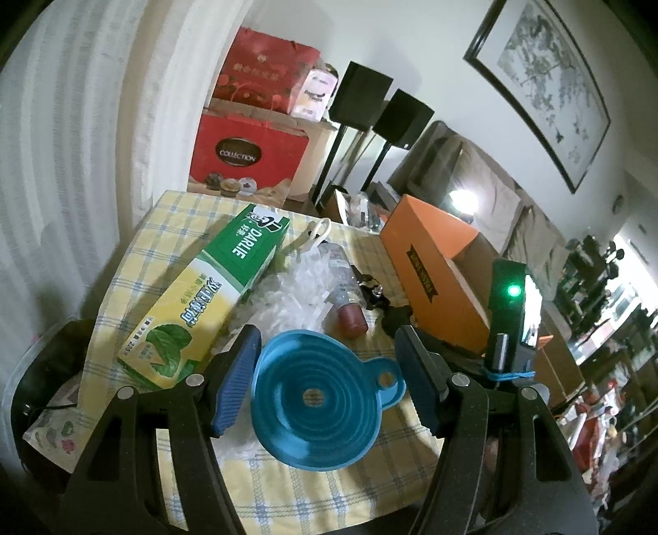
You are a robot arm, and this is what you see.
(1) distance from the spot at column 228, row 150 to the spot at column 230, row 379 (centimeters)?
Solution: I'd say 59.7 cm.
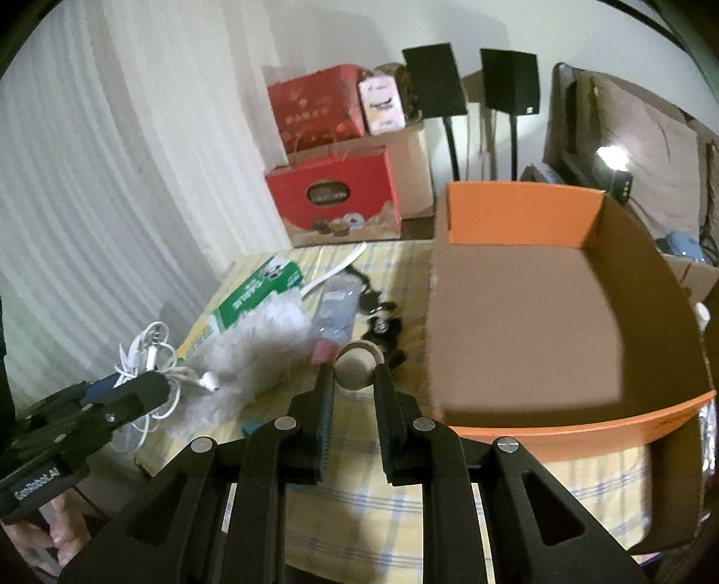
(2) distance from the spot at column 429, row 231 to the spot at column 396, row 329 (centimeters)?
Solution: I'd say 50.7 cm.
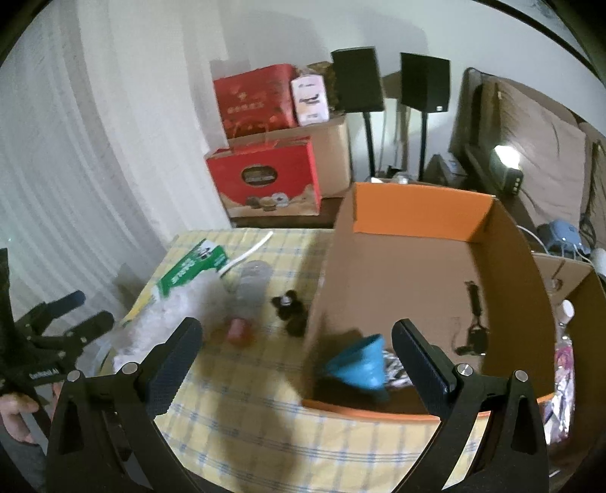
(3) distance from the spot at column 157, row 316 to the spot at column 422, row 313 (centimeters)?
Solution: I'd say 32.6 cm.
